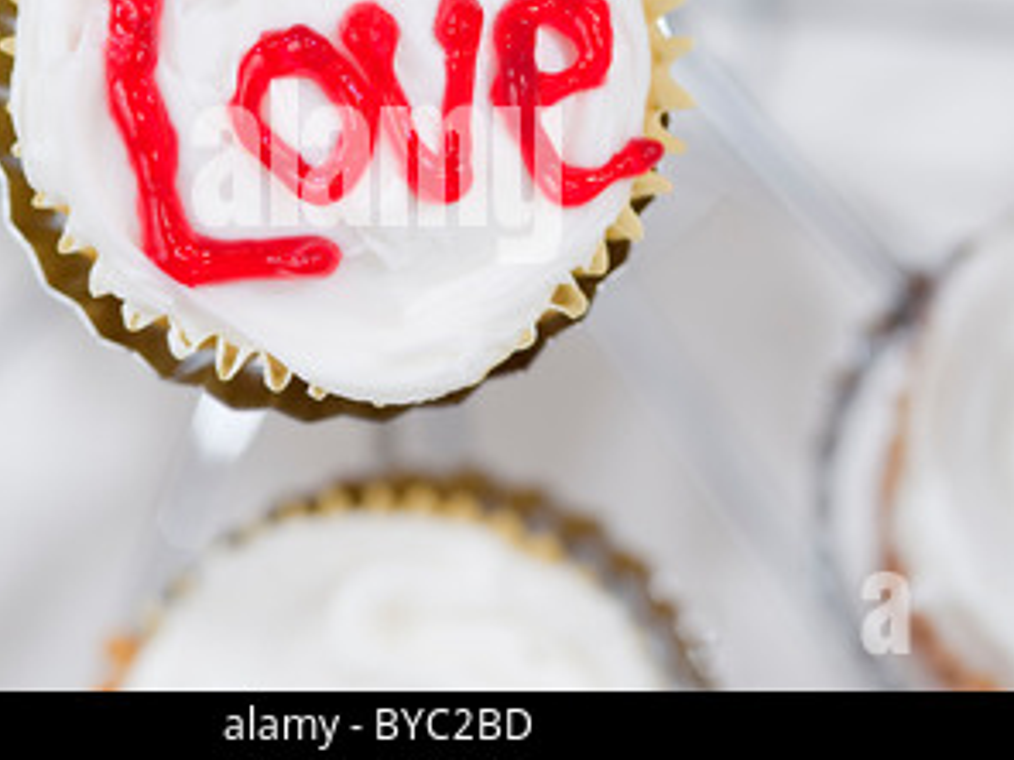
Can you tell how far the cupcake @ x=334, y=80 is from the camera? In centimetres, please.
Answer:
25.1
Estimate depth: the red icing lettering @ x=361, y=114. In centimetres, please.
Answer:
25.0
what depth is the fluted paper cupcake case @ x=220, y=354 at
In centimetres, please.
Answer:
26.3
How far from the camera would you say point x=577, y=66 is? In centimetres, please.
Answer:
25.5
